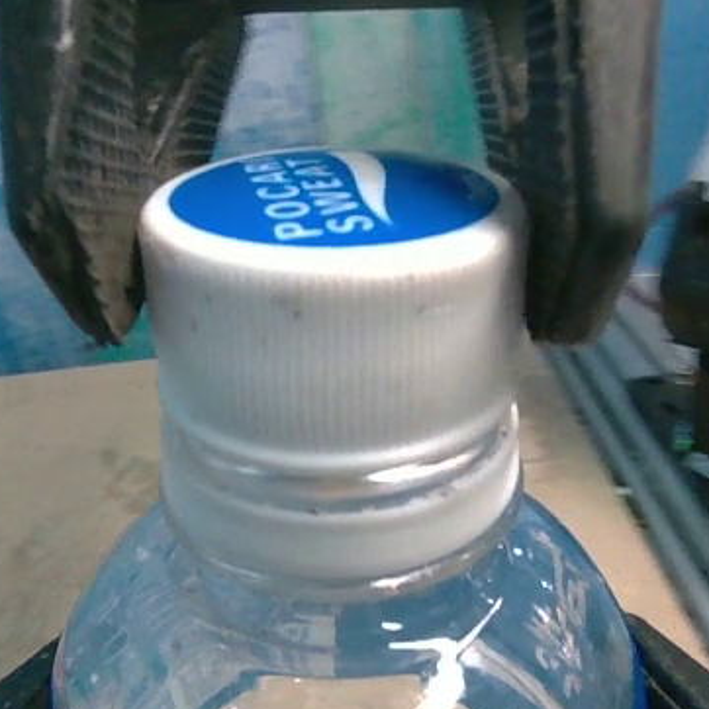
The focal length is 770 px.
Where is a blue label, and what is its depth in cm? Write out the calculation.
Pixel: (304, 196)
Opposite edges: (171, 198), (498, 198)
Size in the image = 498 - 171 = 327 px
Actual size ~ 2.4 cm
Distance = focal length * actual size / size in the image = 770 * 2.4 / 327 = 5.7 cm
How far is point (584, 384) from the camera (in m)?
0.54
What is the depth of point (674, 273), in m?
0.36
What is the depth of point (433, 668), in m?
0.07
